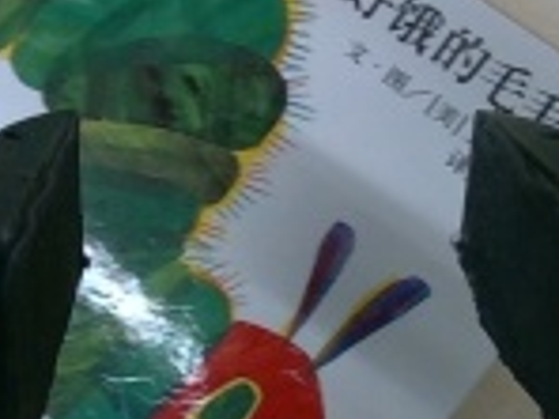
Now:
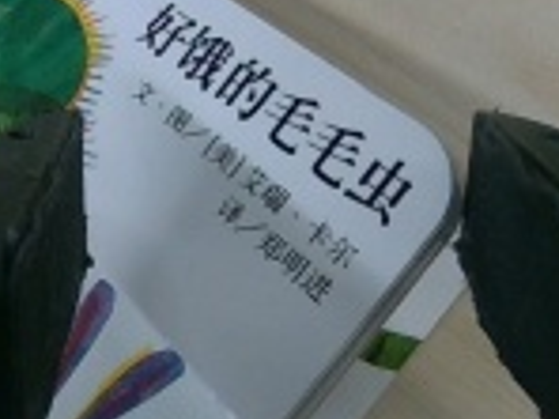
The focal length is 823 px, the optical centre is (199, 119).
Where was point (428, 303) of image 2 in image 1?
hidden
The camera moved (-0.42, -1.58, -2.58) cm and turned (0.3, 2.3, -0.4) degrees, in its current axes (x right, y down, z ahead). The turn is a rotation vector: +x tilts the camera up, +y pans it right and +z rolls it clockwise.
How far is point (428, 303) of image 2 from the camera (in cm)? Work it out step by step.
In image 1: hidden, so can't triangulate
Estimated depth ≈ 18.3 cm
